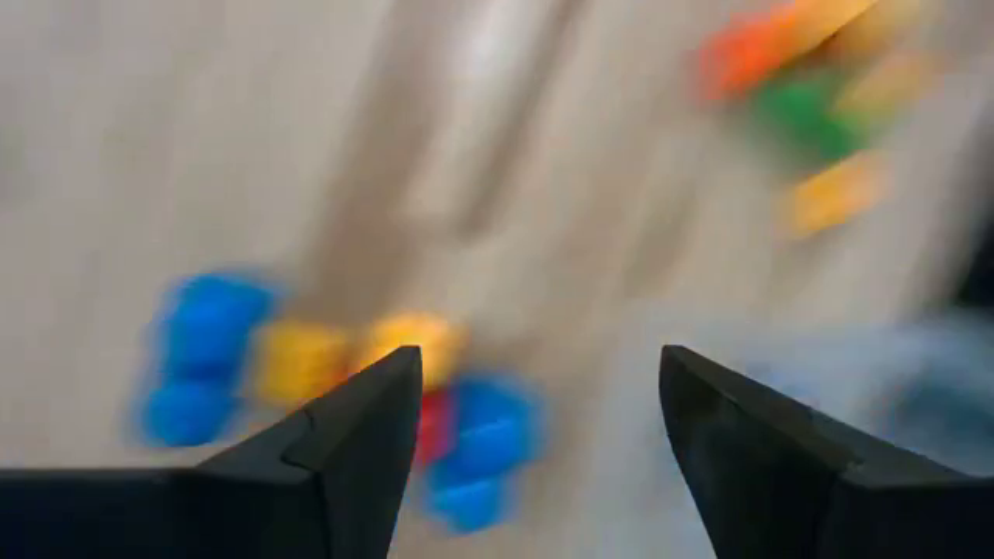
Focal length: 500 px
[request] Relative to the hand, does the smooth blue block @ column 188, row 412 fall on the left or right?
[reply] left
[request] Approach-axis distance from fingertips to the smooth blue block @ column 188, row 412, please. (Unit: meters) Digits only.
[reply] 0.066
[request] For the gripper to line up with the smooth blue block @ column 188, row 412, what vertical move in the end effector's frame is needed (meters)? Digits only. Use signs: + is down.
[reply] 0.056
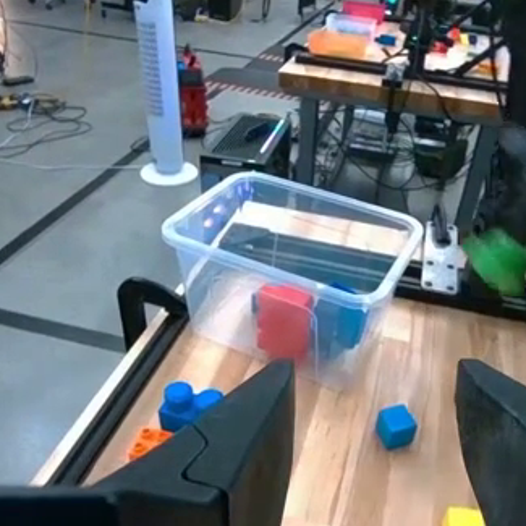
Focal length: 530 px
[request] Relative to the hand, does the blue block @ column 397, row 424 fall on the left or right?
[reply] right
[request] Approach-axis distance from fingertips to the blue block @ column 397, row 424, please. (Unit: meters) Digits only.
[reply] 0.356
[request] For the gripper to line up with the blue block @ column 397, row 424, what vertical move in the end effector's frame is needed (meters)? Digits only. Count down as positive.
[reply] 0.249
